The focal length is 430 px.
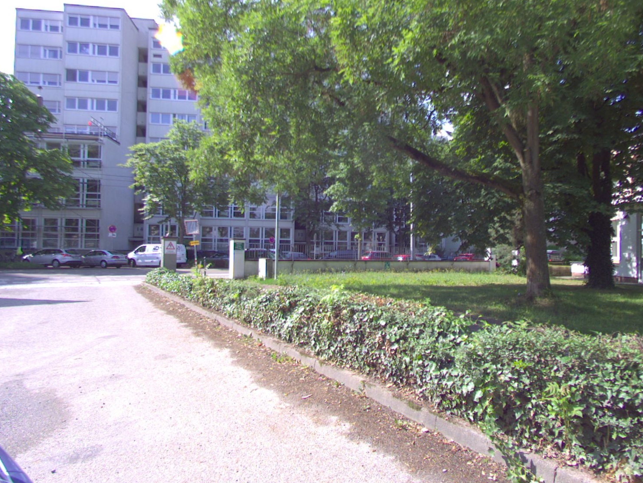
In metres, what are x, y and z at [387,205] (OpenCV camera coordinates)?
(4.35, -2.30, 28.26)

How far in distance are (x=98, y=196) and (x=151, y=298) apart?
4184cm

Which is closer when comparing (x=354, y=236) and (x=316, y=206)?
(x=316, y=206)

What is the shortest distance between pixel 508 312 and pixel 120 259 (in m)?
32.3

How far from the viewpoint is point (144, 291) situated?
46.8 feet

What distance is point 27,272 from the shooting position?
25.3 meters

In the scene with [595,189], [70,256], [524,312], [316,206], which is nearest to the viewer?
[524,312]

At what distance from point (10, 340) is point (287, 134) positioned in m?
5.55

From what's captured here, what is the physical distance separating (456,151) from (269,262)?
11209 mm

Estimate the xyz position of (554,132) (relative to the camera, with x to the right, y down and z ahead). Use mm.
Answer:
(5242, -2378, 9528)

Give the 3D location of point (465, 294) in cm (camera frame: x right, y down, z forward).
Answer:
(387, 138, 1151)

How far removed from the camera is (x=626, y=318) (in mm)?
6987

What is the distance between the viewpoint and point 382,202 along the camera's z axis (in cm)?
2832

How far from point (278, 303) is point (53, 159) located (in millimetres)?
31166

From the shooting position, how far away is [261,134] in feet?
22.2

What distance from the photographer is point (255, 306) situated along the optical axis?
780 centimetres

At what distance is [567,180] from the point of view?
918 cm

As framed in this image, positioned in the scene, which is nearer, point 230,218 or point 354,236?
point 230,218

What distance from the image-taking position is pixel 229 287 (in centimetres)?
904

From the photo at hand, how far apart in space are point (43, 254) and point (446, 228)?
3074 centimetres

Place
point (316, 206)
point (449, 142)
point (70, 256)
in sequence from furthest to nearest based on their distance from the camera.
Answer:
point (316, 206)
point (70, 256)
point (449, 142)

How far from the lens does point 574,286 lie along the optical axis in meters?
9.10

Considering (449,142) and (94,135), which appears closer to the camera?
(449,142)
